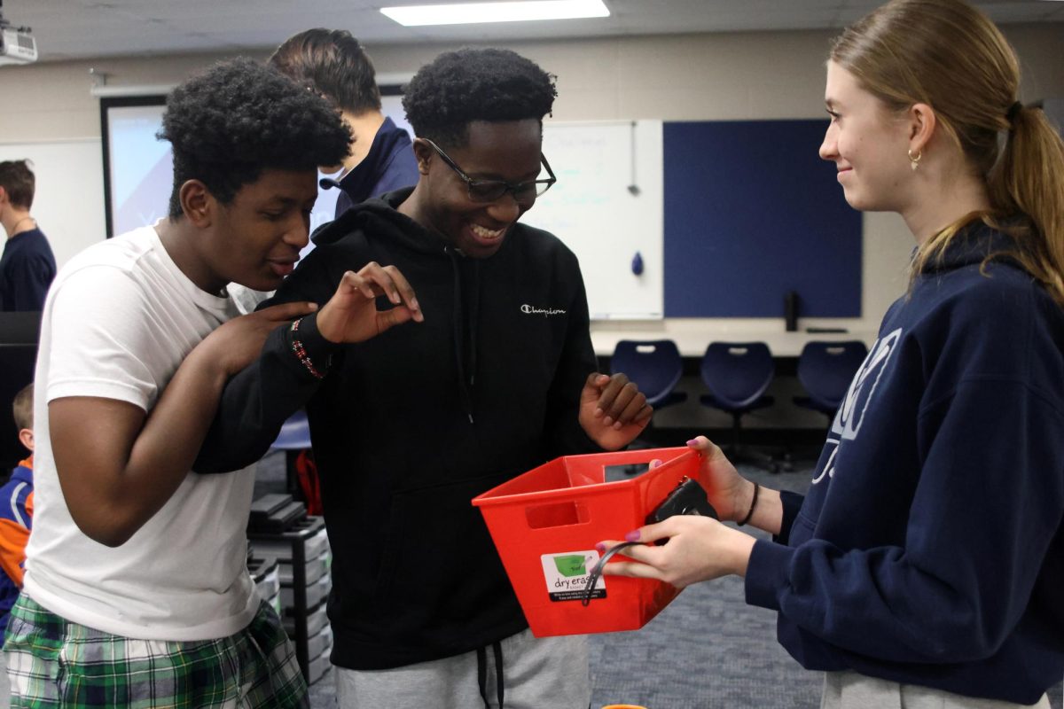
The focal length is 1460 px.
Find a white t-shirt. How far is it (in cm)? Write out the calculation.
Position in the image: (133, 363)
Endpoints: (111, 239), (155, 638)
Size in pixels = √((155 − 111)² + (638 − 239)²) = 401 px
Real size ≈ 49.0 cm
Depth = focal length × real size / size in pixels = 1460 × 49.0 / 401 = 178.4 cm
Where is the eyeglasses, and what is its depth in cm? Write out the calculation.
Position in the image: (499, 185)
Endpoints: (421, 139), (544, 191)
Size in pixels = √((544 − 421)² + (191 − 139)²) = 134 px
Real size ≈ 17.2 cm
Depth = focal length × real size / size in pixels = 1460 × 17.2 / 134 = 187.4 cm
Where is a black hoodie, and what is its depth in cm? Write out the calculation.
Position in the image: (421, 423)
Endpoints: (379, 666), (451, 249)
Size in pixels = √((451 − 379)² + (666 − 249)²) = 423 px
Real size ≈ 54.8 cm
Depth = focal length × real size / size in pixels = 1460 × 54.8 / 423 = 189.1 cm
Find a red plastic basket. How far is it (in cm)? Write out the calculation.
Position in the image: (570, 533)
Endpoints: (526, 616), (647, 449)
Size in pixels = √((647 − 526)² + (616 − 449)²) = 206 px
Real size ≈ 23.9 cm
Depth = focal length × real size / size in pixels = 1460 × 23.9 / 206 = 169.4 cm
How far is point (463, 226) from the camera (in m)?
1.904
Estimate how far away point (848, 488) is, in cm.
161.8
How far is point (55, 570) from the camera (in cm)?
179.2
